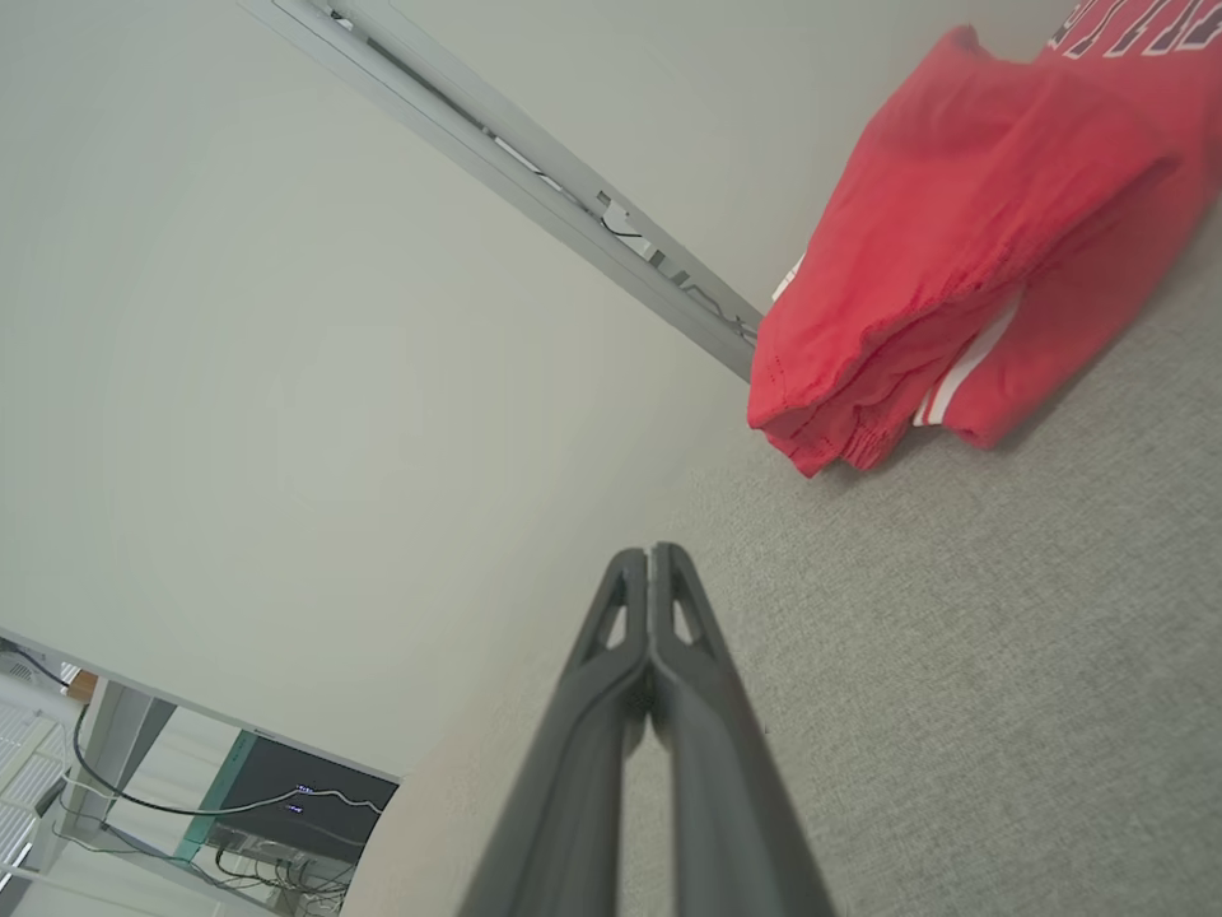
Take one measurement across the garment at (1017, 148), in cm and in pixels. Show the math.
True size ≈ 10.6 cm
Endpoints: (924, 61), (1158, 280)
Size in pixels = sqrt((1158 - 924)^2 + (280 - 61)^2) = 320 px
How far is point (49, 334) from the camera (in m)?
0.68
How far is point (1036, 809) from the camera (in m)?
0.15
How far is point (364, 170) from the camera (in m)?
0.60
